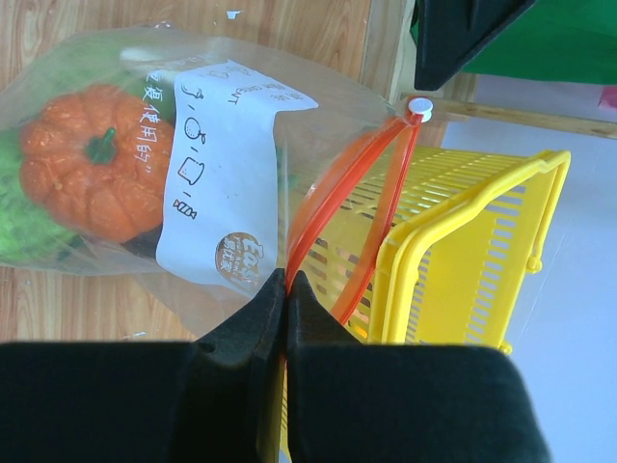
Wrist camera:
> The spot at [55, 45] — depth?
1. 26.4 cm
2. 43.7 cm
1
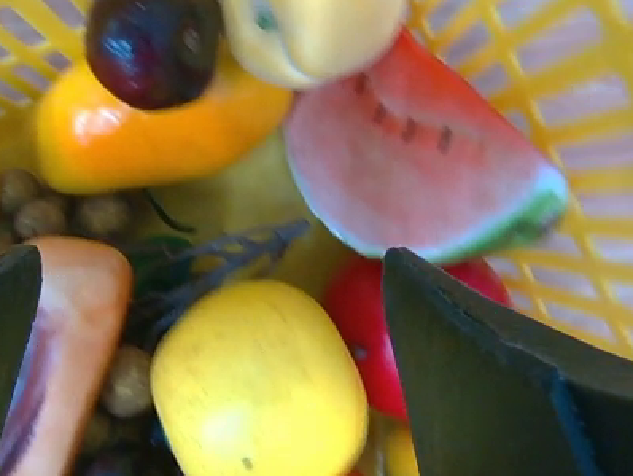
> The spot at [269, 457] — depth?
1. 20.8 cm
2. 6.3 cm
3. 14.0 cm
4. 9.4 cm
1
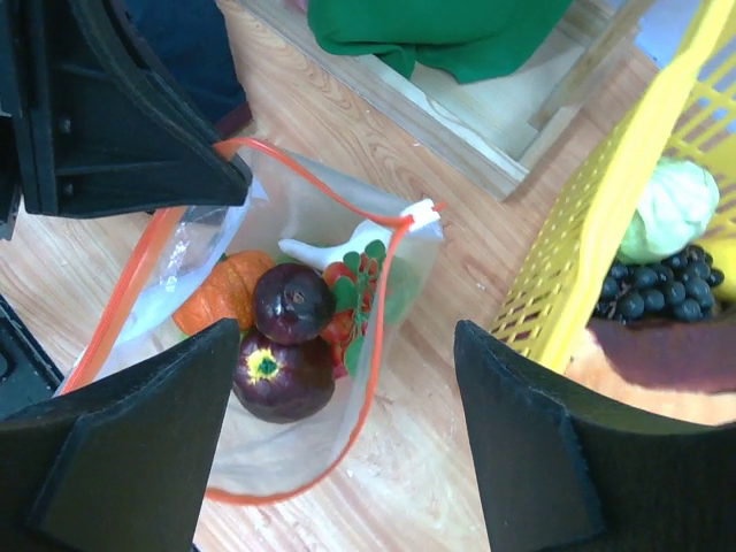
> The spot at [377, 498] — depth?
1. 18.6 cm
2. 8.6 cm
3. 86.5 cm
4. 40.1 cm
4
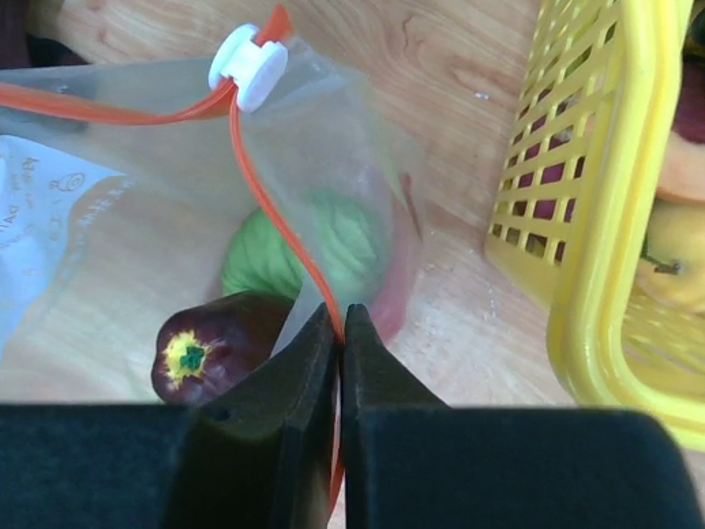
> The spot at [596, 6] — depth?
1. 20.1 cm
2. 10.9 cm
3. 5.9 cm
1
